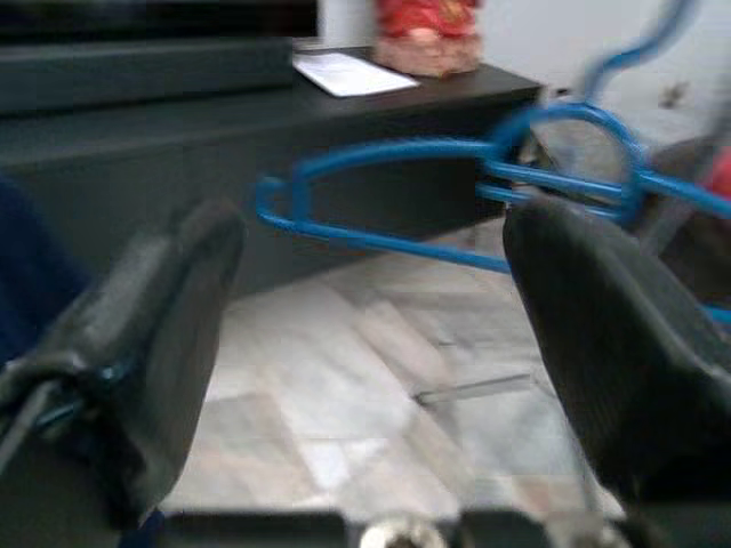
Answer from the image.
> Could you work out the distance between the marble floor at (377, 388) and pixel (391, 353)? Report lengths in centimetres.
11.2
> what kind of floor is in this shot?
Pale marble-look tiles
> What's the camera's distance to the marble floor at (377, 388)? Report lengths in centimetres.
97.5
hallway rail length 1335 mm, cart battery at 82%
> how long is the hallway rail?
The hallway rail is 1335 mm long.
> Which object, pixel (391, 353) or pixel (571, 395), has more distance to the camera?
pixel (391, 353)
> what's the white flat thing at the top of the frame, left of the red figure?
It looks like a sheet of paper lying on the dark cabinet.
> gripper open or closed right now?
Open
